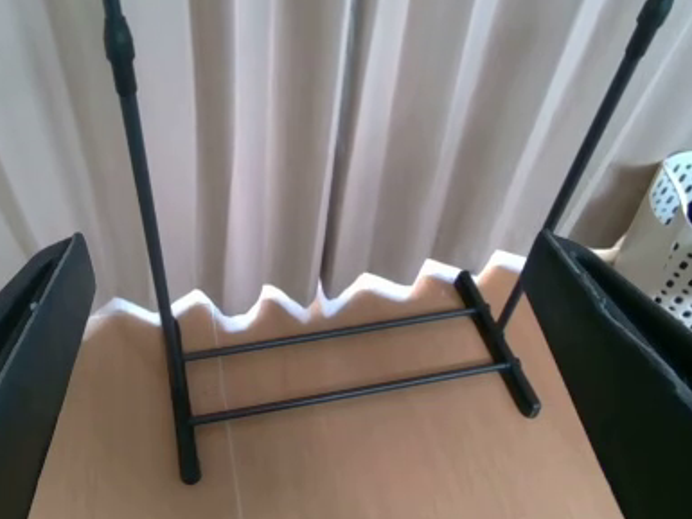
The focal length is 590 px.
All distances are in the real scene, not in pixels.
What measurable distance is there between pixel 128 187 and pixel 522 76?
77.6 cm

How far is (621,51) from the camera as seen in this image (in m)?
1.209

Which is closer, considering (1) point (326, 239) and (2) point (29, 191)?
(2) point (29, 191)

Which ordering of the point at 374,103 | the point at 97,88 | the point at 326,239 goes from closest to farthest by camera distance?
1. the point at 97,88
2. the point at 374,103
3. the point at 326,239

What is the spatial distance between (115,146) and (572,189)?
2.692ft

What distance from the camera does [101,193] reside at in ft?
3.664

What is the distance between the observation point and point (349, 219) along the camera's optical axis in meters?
1.283

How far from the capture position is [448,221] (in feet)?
4.875

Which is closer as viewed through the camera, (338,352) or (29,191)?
(29,191)

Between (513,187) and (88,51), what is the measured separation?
92.8 cm

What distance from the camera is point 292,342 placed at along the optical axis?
4.583ft

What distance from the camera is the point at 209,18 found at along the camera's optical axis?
898 mm

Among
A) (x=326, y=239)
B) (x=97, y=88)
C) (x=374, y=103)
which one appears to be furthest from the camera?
(x=326, y=239)

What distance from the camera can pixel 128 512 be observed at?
1093 mm

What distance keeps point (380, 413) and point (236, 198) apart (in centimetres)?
56.3

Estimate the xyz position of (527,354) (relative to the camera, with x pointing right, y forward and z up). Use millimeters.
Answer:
(423, 1458, -226)

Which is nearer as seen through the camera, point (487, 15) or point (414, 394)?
point (487, 15)

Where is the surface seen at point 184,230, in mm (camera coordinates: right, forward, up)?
(-345, 1225, 63)

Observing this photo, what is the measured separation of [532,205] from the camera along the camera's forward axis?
151.9cm

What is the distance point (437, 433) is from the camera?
4.231 ft

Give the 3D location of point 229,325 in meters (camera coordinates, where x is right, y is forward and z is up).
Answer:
(-0.287, 1.415, -0.160)

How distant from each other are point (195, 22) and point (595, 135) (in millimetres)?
675

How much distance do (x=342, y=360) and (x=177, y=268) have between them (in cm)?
43.7
